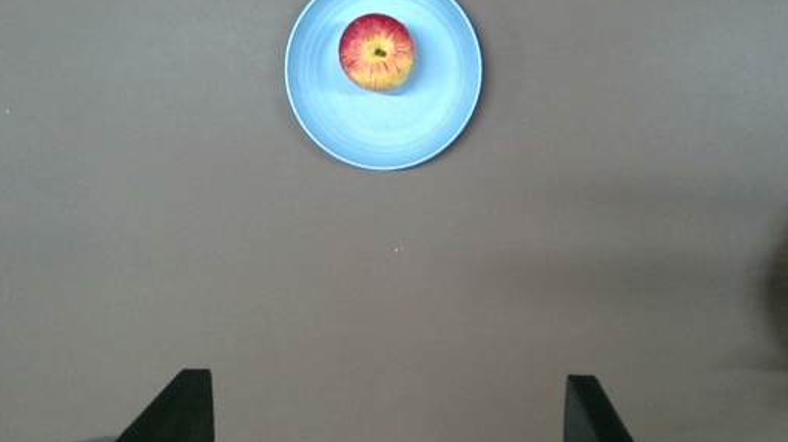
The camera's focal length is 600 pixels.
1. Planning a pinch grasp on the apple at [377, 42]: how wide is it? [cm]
7.3 cm
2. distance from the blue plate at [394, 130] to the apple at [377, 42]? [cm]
10.2 cm
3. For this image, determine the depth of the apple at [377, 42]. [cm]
55.8 cm
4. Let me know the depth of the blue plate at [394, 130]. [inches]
24.6 in
